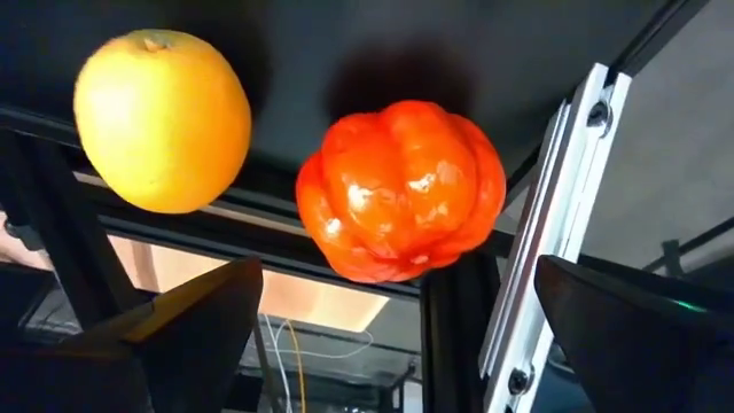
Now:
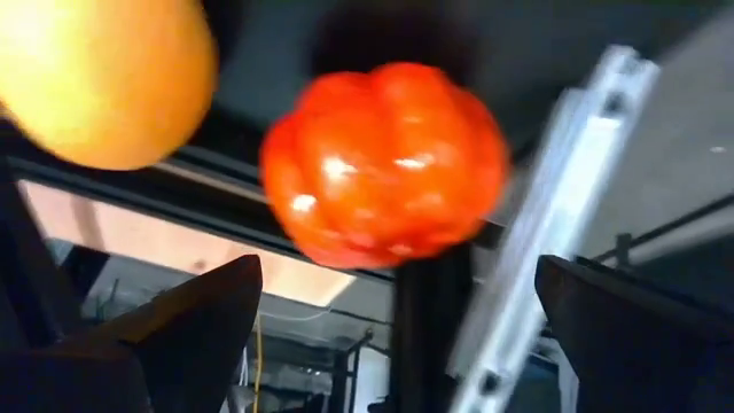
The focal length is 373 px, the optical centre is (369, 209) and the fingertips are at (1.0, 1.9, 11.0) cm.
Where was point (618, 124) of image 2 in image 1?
[601, 132]
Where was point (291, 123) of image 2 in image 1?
[318, 160]
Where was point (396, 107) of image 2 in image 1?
[402, 137]
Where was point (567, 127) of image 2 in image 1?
[556, 140]
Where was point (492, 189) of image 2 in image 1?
[494, 200]
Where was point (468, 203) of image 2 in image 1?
[473, 214]
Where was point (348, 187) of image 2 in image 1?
[367, 209]
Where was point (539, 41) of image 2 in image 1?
[525, 68]
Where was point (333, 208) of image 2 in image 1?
[357, 227]
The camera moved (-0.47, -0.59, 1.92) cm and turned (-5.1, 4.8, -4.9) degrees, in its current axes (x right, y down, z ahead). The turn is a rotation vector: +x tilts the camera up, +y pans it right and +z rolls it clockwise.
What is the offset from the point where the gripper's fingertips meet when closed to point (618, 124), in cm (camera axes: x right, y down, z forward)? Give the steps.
Match in image 1: (601, 132)
Lens distortion: small
Corrected for the turn = (601, 132) rotated by (5.1, -4.8, 4.9) degrees = (571, 120)
Parallax in x = 571 − 618 = -47 px
Pixels from centre = 571 − 369 = 202 px
Depth = (focal length × move right − pixels from centre × move ahead) / parallax = (373 × (-0.47) − 202 × 1.92) / (-47) = (-175.31 − 387.84) / (-47) = -563.15 / (-47) = 12.0 cm
Right of the camera = (x − centre x) × depth / focal length = (618 − 369) × 12.0 / 373 = 8.0 cm
Down from the camera = (y − centre y) × depth / focal length = (124 − 209) × 12.0 / 373 = -2.7 cm
Offset = (right, down, depth) − fingertips = (8.0, -2.7, 12.0) − (1.0, 1.9, 11.0) = (7.0, -4.6, 1.0) cm
Would the fingertips close on that exact spot? no
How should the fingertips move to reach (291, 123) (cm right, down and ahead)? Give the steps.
Match in image 1: (318, 160)
Lens distortion: small
Corrected for the turn = (318, 160) rotated by (5.1, -4.8, 4.9) degrees = (291, 119)
Parallax in y = 119 − 123 = -4 px, too small to triangulate
Depth by eye ≈ 12.3 cm
Right of the camera = (x − centre x) × depth / focal length = (291 − 369) × 12.3 / 373 = -2.6 cm
Down from the camera = (y − centre y) × depth / focal length = (123 − 209) × 12.3 / 373 = -2.8 cm
Offset = (right, down, depth) − fingertips = (-2.6, -2.8, 12.3) − (1.0, 1.9, 11.0) = (-3.6, -4.7, 1.3) cm
Would the fingertips close on that exact spot? no
